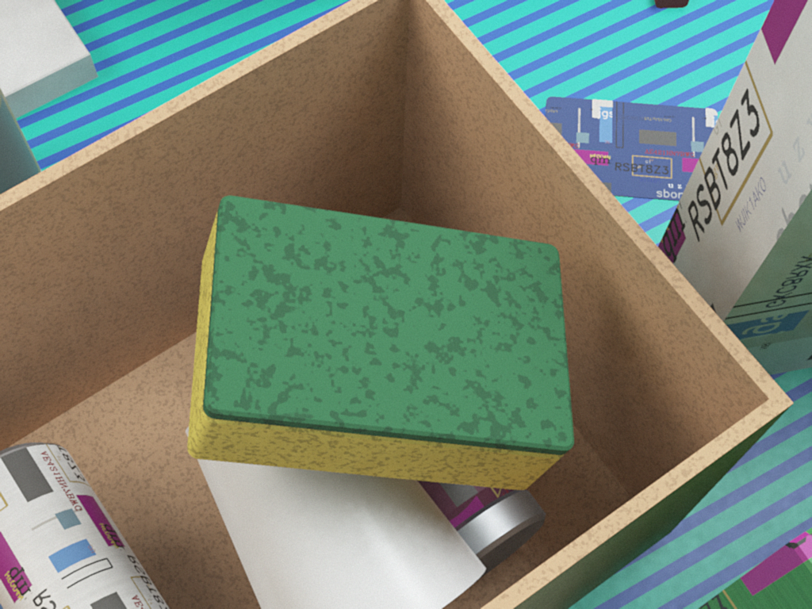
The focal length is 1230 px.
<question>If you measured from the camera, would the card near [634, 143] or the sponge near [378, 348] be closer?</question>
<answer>The sponge</answer>
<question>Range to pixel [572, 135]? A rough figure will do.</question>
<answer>61 centimeters</answer>
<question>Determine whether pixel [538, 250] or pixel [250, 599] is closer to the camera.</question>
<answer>Pixel [538, 250]</answer>
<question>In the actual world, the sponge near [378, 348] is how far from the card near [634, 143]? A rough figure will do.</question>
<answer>28 centimeters</answer>
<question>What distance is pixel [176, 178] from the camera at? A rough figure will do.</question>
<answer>44 centimeters</answer>
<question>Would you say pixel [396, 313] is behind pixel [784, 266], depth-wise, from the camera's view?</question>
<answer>No</answer>
